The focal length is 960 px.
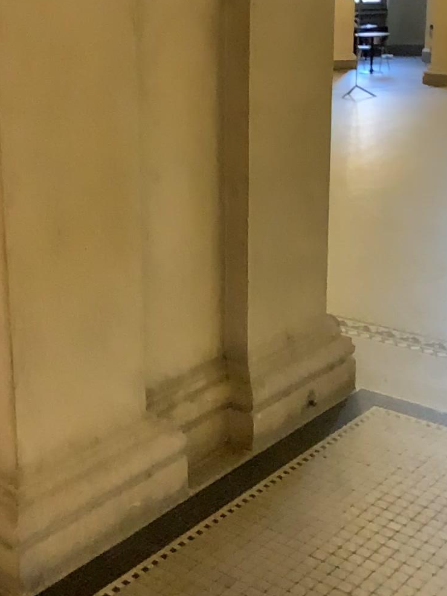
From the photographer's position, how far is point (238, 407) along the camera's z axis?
3439mm

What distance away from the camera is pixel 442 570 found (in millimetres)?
2750

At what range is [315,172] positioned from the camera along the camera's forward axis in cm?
361

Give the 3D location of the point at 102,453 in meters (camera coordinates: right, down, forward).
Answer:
(-0.36, 0.46, 2.86)

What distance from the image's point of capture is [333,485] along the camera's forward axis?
10.5 feet

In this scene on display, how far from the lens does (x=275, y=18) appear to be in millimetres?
3232

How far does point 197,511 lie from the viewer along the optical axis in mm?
3031

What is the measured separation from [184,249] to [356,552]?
42.8 inches

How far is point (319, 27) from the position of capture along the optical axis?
11.3 feet

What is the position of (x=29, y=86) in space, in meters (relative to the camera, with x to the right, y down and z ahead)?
(-0.49, -0.54, 2.41)

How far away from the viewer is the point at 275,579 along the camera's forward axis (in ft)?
8.83

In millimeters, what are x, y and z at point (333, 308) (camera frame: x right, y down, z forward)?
(552, 49, 4890)

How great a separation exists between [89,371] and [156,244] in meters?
0.49

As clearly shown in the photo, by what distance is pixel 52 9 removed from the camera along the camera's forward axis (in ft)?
7.92
